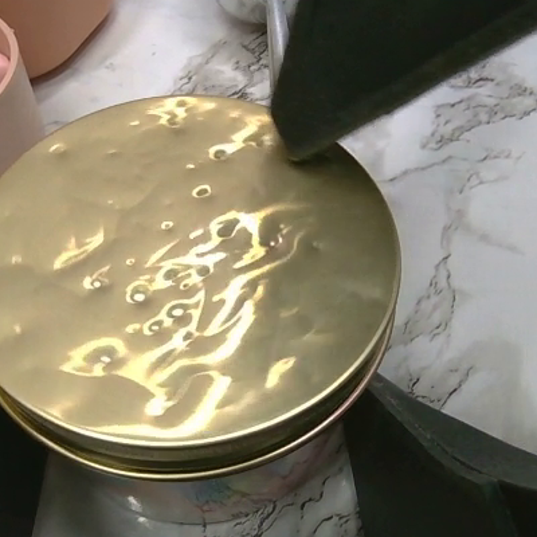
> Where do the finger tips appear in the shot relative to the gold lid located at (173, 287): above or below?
below
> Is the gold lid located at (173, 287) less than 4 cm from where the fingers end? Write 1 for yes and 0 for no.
0
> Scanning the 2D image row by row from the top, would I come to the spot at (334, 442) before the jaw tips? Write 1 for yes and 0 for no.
0
